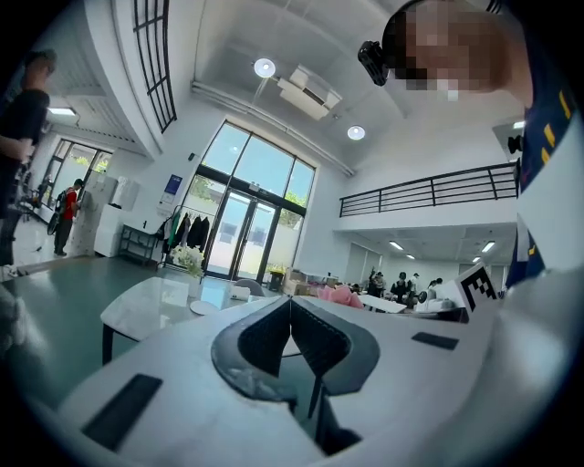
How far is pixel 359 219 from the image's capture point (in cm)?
416.1

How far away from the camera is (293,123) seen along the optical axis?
12.479 ft

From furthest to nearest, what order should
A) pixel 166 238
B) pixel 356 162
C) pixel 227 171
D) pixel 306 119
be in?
pixel 356 162 > pixel 306 119 > pixel 227 171 > pixel 166 238

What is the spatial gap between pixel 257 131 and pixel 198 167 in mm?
2096

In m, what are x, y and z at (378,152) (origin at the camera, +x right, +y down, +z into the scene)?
(3.075, -2.699, 3.972)

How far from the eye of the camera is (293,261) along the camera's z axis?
4.249 m

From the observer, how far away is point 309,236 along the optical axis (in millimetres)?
4305

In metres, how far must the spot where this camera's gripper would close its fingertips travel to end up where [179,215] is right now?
3.543

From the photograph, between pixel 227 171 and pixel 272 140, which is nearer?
pixel 227 171

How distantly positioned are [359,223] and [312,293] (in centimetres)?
256.2

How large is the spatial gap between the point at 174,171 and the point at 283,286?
4.088 meters

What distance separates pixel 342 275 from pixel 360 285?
1413 millimetres

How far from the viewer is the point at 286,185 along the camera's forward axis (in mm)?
4304

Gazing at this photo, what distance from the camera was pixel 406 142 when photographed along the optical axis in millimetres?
3085

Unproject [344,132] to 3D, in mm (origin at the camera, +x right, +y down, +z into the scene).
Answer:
(1942, -3487, 4155)

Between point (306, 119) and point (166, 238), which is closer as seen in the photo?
point (166, 238)

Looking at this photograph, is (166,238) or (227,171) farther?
(227,171)

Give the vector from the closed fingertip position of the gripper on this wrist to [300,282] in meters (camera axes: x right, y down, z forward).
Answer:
(0.268, 1.343, 3.401)

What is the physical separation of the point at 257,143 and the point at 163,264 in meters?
4.267

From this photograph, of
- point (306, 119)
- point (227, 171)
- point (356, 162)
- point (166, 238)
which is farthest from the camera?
point (356, 162)

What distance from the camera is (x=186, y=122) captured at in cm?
258.2

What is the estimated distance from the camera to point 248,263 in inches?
146.32

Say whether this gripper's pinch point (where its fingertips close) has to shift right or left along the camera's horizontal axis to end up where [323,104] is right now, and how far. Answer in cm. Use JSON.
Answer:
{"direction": "right", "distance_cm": 84.2}

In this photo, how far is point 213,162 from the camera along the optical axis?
10.718 ft

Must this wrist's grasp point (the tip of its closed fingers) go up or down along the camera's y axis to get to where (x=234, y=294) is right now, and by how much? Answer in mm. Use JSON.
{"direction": "down", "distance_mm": 404}

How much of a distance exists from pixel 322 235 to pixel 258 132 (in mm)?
3933

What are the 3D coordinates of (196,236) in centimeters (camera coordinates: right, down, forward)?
(-206.2, 15.3, 270.0)
